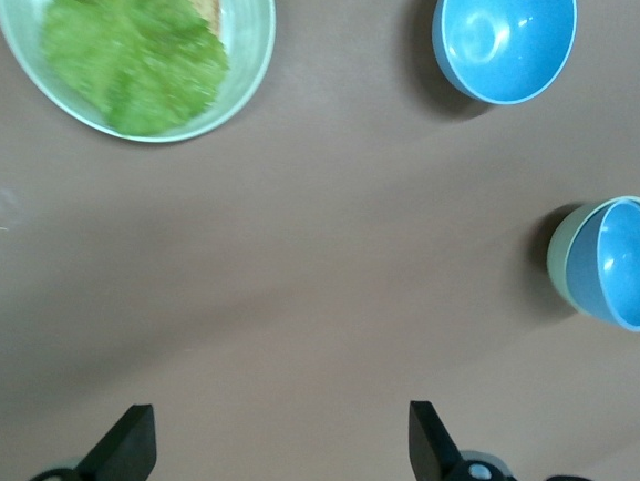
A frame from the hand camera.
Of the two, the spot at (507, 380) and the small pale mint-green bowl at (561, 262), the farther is the spot at (507, 380).
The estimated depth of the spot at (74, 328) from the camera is 0.38 m.
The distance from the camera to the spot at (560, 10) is 0.39 m.
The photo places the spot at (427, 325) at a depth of 0.48 m.
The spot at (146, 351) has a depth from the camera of 0.41 m.
